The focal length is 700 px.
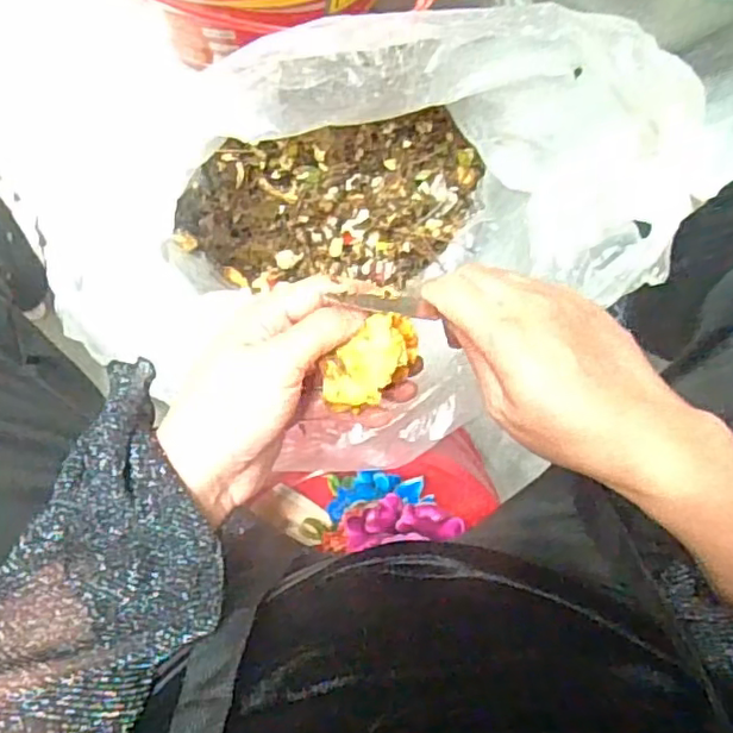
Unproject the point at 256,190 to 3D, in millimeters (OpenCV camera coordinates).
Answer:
(-102, -162, 646)

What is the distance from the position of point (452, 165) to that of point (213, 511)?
18.48 inches

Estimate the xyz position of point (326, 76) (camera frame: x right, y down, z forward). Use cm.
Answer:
(-2.8, -20.0, 48.3)

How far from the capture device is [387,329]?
322mm

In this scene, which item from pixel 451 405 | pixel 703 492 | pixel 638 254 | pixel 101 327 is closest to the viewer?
pixel 703 492

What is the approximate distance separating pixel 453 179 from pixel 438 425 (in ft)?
1.001

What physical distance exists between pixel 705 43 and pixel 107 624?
29.85 inches

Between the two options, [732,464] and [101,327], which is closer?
[732,464]

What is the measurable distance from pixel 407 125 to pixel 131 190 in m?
0.302

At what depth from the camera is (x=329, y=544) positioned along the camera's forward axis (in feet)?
1.659

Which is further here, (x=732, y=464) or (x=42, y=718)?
(x=732, y=464)

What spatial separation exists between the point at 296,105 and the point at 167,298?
354 mm

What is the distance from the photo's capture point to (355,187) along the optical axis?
2.051 ft

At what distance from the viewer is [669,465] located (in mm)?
301

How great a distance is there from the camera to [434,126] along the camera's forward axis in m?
0.661

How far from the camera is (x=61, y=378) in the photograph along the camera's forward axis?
39.1cm

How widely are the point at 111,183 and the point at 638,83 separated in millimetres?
536

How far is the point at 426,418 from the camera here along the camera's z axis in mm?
477

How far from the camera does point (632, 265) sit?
402 millimetres

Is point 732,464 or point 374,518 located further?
point 374,518

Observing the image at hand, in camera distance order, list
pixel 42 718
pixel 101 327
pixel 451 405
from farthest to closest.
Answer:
pixel 101 327
pixel 451 405
pixel 42 718

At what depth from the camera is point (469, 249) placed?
2.102 feet

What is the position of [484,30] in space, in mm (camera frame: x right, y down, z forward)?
(78, -222, 461)
